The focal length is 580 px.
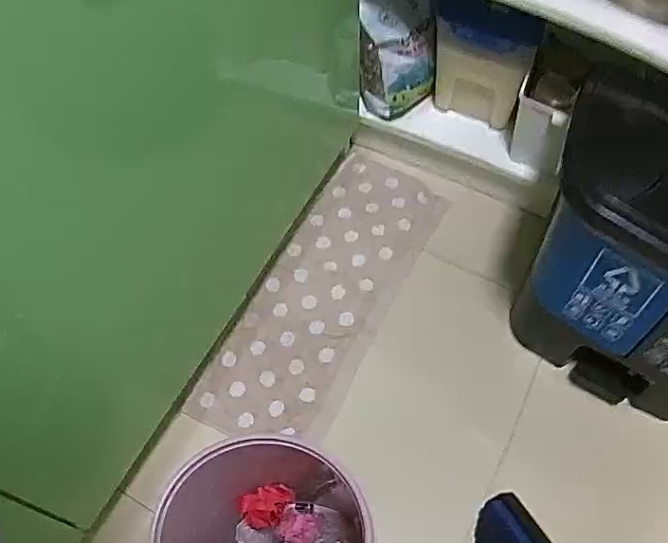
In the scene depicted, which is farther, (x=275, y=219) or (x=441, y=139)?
(x=441, y=139)

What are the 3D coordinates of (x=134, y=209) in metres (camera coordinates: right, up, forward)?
(-0.186, 0.061, 0.526)

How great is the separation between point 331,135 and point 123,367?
53.4cm

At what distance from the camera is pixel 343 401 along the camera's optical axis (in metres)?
0.862

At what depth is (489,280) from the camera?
38.80 inches

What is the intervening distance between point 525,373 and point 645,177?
0.391 m

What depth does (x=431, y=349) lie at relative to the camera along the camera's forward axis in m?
0.913

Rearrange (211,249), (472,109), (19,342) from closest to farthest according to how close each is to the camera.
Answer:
1. (19,342)
2. (211,249)
3. (472,109)

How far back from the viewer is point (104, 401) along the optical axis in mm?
601

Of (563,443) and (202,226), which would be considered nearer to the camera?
(202,226)

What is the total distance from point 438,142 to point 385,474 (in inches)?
23.12

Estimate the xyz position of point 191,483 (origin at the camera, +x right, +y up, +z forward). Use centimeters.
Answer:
(-13.7, -20.8, 53.4)

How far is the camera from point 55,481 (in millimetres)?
556

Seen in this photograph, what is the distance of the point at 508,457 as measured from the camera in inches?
32.19

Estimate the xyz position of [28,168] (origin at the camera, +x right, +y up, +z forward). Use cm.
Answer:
(-21.5, 8.0, 37.5)

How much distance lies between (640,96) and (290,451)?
65.9cm

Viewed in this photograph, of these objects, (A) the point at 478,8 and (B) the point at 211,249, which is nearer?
(B) the point at 211,249

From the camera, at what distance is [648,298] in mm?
662

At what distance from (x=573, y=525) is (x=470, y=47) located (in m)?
0.764

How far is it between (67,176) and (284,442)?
1.027 ft

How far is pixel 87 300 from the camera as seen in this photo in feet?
1.665

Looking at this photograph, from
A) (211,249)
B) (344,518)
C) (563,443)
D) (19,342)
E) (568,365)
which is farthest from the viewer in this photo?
(568,365)

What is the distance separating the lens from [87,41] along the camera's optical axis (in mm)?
378
